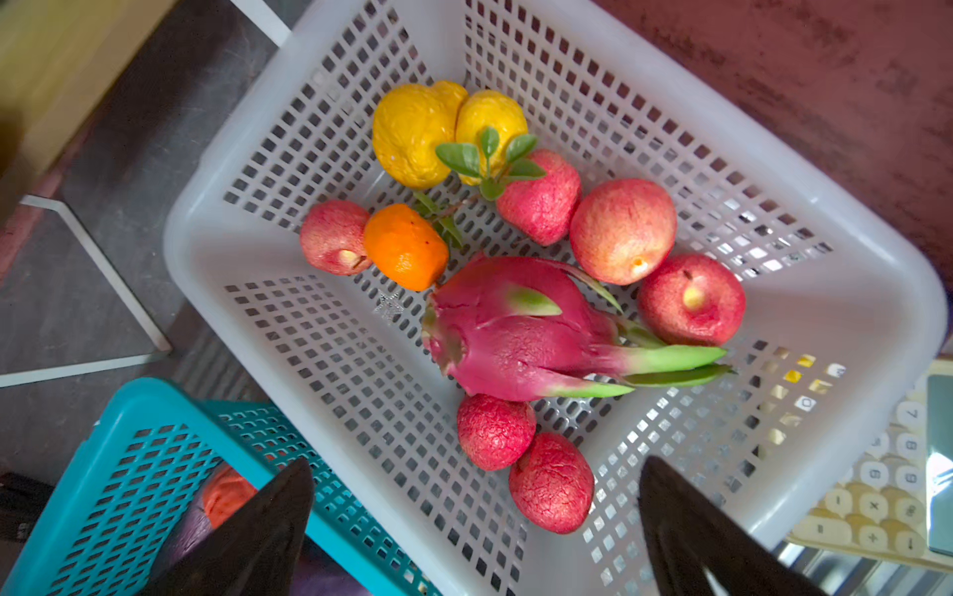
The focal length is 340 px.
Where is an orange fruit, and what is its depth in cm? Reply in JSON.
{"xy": [405, 247], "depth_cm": 21.6}
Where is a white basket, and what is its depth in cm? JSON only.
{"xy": [762, 437], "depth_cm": 17.0}
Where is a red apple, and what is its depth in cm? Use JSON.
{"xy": [693, 294], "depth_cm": 20.3}
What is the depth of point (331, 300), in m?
0.274
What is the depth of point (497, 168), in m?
0.231
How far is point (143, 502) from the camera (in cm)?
25.3
